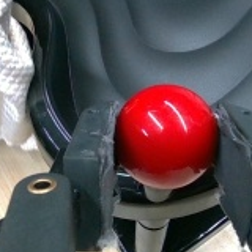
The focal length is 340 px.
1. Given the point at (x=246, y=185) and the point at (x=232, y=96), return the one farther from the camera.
The point at (x=232, y=96).
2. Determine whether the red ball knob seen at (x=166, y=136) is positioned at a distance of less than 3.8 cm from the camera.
Nope.
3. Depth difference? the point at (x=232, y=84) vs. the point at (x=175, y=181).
5.0 cm.
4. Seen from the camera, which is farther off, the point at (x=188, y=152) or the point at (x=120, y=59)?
The point at (x=120, y=59).
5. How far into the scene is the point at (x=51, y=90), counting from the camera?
15.6 cm.
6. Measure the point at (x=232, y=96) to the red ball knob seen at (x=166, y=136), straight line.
6.3 cm.
